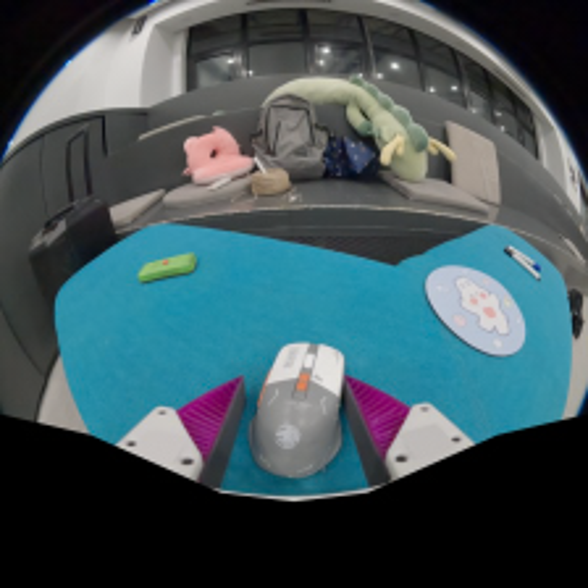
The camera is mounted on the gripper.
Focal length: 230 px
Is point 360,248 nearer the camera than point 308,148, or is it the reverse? It looks like point 360,248 is nearer.
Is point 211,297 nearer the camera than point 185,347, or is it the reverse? It looks like point 185,347 is nearer.
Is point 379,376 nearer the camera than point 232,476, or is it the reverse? It looks like point 232,476 is nearer.
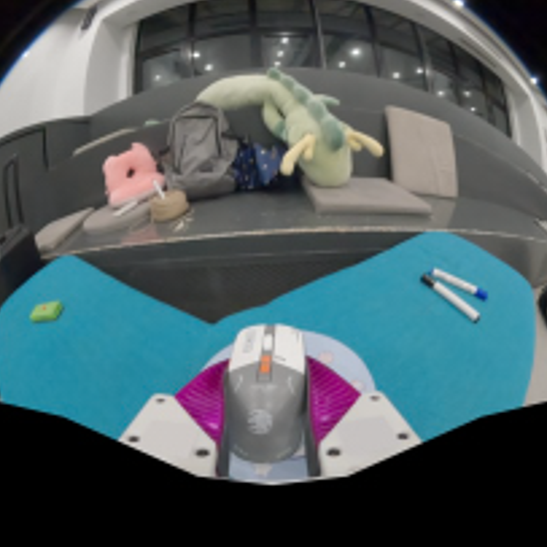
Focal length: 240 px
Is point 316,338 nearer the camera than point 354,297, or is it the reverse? It looks like point 316,338 is nearer.
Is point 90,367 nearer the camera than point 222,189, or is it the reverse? It looks like point 90,367 is nearer.
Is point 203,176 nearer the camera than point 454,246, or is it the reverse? It looks like point 454,246 is nearer.
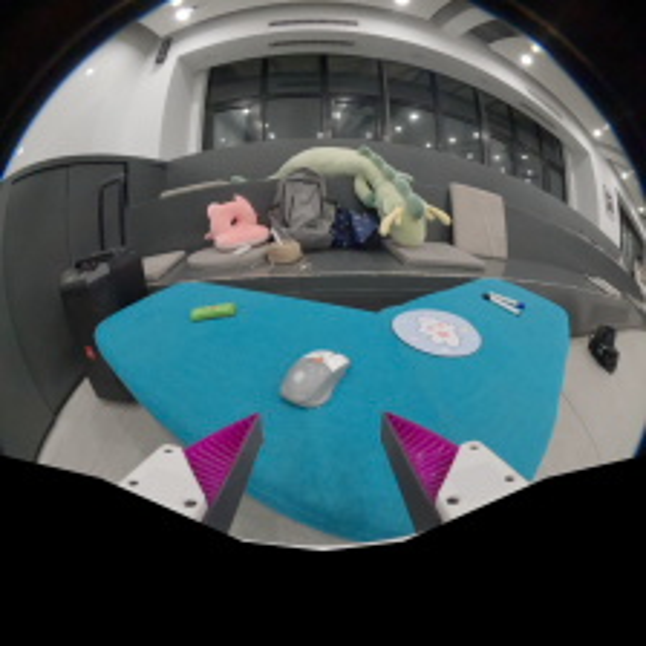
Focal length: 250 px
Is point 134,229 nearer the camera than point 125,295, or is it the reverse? It looks like point 125,295 is nearer.
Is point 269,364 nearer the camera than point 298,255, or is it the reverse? It looks like point 269,364 is nearer.
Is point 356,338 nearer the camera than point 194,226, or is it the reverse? It looks like point 356,338 is nearer.
